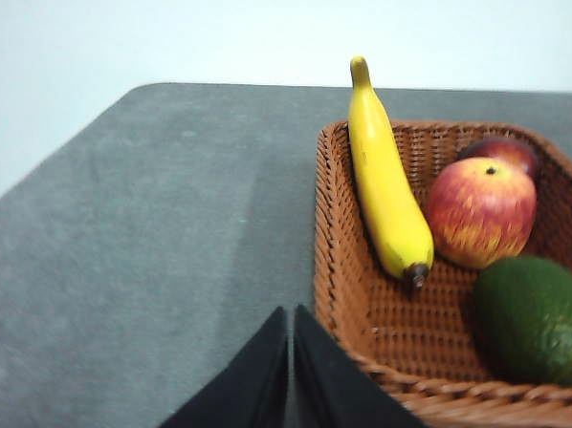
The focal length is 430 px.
Which of the apple at pixel <482, 213> and the basket at pixel <334, 272> is the camera farther from? the apple
Could you estimate how far the banana at pixel <388, 185> is from the camera? (in cm) around 31.9 centimeters
I want to know how far the avocado at pixel <533, 319> is from the camera. (in cm) around 20.9 centimeters
Range to the spot at pixel <58, 315>? (in cm) around 28.2 centimeters
Compute the depth of the spot at pixel <278, 322> in camera coordinates. (in cm) around 10.9 centimeters
Guess how far the spot at pixel <176, 364> is from the lens. (in cm) around 25.1 centimeters
Give the depth of the spot at pixel <33, 215> relative to the camera. (in cm) around 38.2 centimeters
